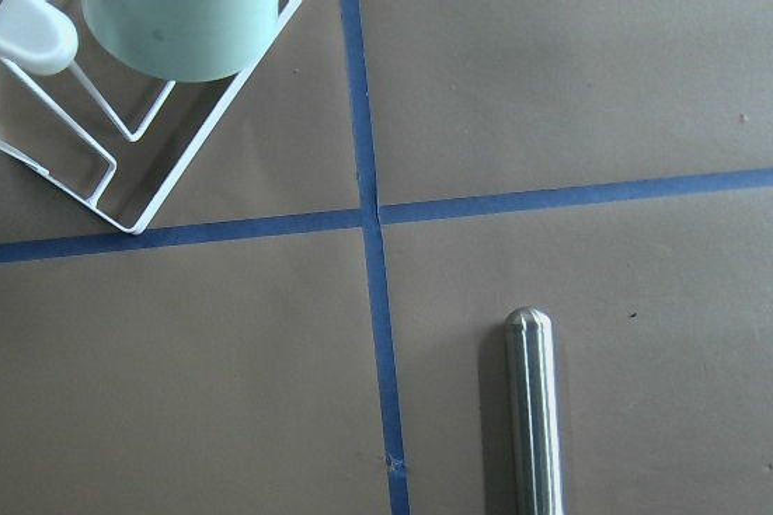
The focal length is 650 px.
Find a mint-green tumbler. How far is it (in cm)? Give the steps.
Position in the image: (185, 41)
Edge pixels: (97, 40), (271, 40)
Size in the image = 271 - 97 = 174 px
Real size ~ 6.5 cm
Depth = focal length * real size / size in the image = 650 * 6.5 / 174 = 24.3 cm
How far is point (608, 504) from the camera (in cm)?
35.5
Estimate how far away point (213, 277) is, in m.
0.342
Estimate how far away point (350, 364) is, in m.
0.347
